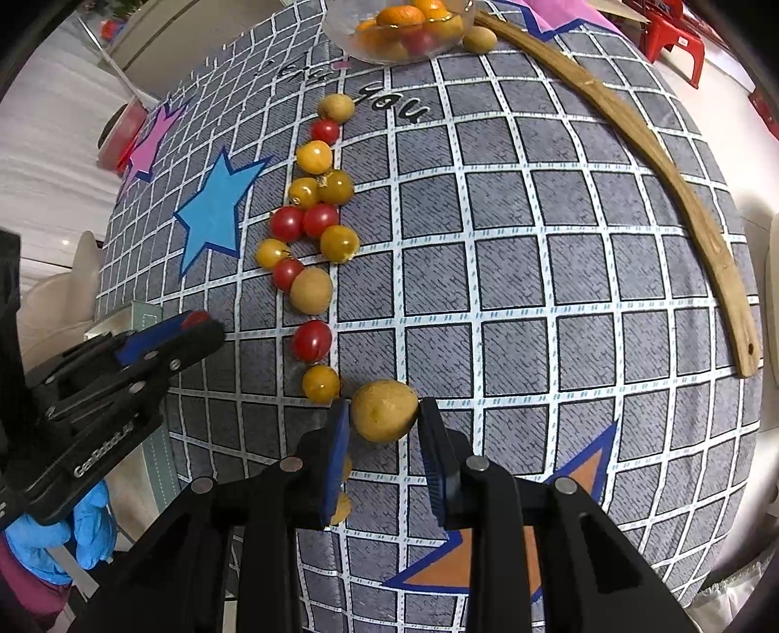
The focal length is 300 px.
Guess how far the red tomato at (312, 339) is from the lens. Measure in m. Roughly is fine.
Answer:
Approx. 0.15 m.
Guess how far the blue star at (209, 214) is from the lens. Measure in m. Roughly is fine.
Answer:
Approx. 0.21 m.
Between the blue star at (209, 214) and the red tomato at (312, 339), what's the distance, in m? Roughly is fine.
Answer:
Approx. 0.17 m.
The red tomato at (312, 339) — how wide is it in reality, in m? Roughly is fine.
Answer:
Approx. 0.02 m.
